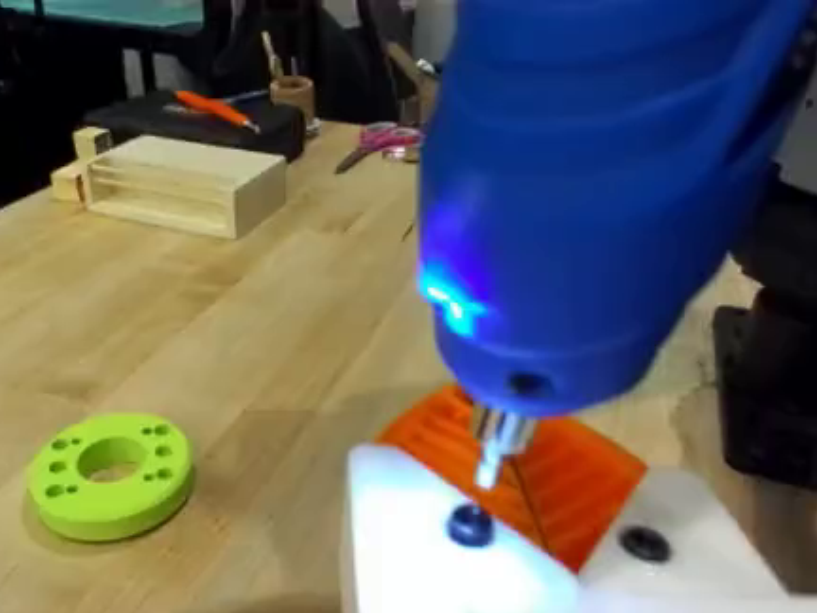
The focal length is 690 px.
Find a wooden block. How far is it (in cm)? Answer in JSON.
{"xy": [163, 182], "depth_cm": 70.6}
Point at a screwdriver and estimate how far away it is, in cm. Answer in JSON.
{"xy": [197, 103], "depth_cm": 84.6}
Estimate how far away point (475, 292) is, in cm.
9.4
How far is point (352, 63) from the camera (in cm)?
158.3
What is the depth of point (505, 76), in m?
0.080
